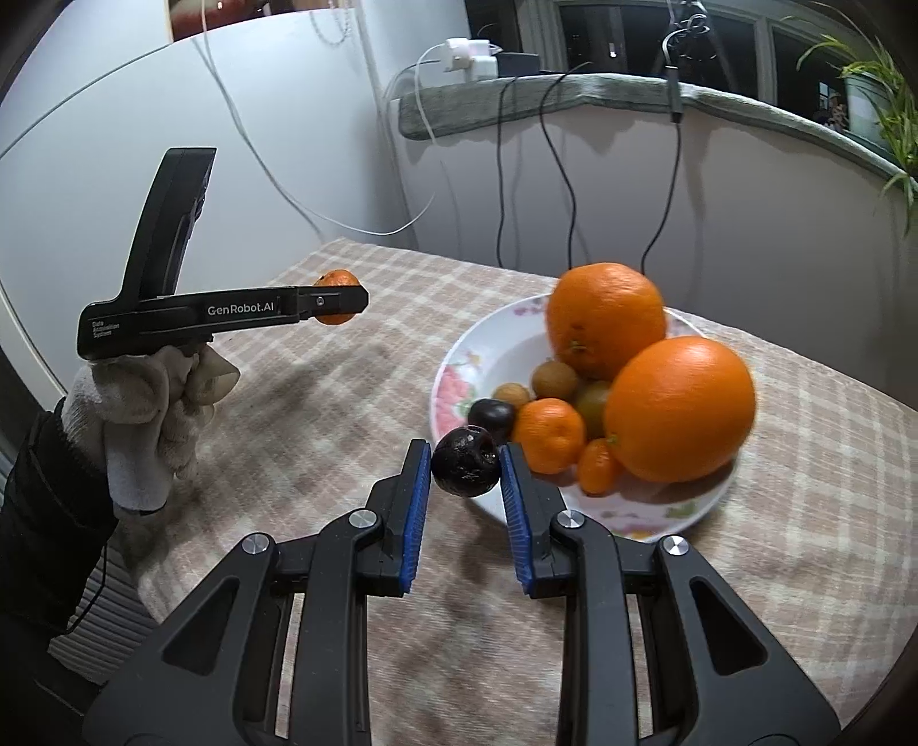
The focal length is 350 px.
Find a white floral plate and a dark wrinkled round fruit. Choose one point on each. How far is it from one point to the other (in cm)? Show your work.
White floral plate: pixel (508, 343), depth ≈ 23.3 cm
Dark wrinkled round fruit: pixel (463, 465), depth ≈ 11.5 cm
Gap in the image plane ≈ 5.6 cm
Depth gap = 23.3 − 11.5 = 11.8 cm
Total distance = √(gap in the image plane² + depth gap²) = √(5.6² + 11.8²) = 13.1 cm
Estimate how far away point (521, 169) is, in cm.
43.6
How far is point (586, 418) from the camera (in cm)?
17.5
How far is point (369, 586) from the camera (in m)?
0.064
